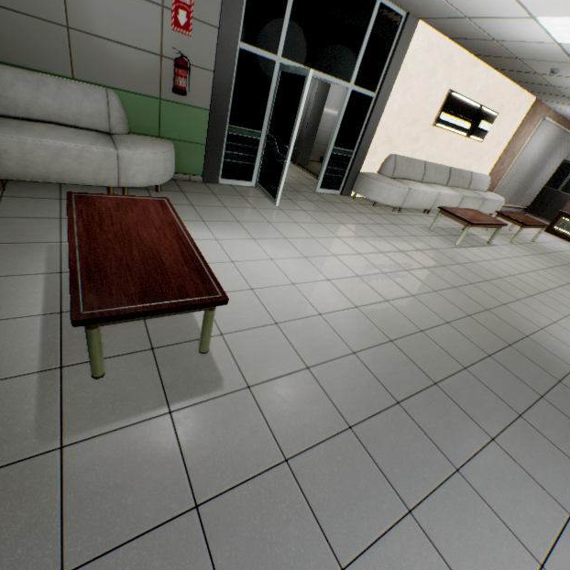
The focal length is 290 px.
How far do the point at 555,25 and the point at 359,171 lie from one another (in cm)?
348

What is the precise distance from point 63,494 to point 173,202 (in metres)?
3.53

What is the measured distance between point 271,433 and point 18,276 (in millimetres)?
2217

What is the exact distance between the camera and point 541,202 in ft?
39.8

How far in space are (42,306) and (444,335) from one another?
356 centimetres

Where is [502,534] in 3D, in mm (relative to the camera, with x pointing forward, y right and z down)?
(1623, 1186, 1361)

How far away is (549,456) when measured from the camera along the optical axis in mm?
2150

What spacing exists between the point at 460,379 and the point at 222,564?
2.28 m

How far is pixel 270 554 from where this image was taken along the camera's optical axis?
4.24 feet

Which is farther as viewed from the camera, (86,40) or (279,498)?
(86,40)

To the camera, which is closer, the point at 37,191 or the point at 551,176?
the point at 37,191

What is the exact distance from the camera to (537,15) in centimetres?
384

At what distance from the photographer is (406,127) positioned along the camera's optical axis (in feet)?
21.8

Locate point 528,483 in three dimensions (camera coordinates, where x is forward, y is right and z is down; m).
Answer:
(1.93, 1.57, 1.28)

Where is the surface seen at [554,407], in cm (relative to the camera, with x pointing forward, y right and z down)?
(262, 238, 108)

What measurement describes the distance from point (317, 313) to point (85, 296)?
6.21 feet

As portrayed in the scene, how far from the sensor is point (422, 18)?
5.17 metres

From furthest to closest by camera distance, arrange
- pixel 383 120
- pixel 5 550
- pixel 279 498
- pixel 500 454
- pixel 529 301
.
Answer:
pixel 383 120
pixel 529 301
pixel 500 454
pixel 279 498
pixel 5 550

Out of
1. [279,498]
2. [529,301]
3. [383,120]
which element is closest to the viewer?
[279,498]

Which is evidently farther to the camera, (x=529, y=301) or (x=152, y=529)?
(x=529, y=301)

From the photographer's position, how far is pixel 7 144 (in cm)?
292

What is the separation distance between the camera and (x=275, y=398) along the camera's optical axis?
1.94 metres

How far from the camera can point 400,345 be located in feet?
9.08
